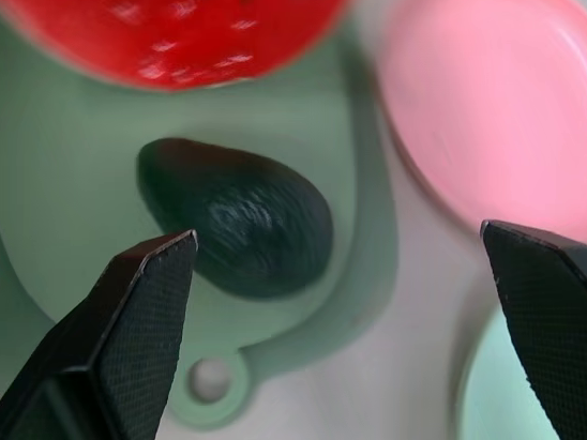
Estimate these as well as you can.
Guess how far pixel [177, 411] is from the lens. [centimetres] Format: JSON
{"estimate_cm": 17.3}
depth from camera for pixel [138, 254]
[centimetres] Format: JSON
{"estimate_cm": 7.8}
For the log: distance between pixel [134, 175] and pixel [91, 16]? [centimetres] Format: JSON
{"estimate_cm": 6.7}
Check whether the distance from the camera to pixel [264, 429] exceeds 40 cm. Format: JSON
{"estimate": false}
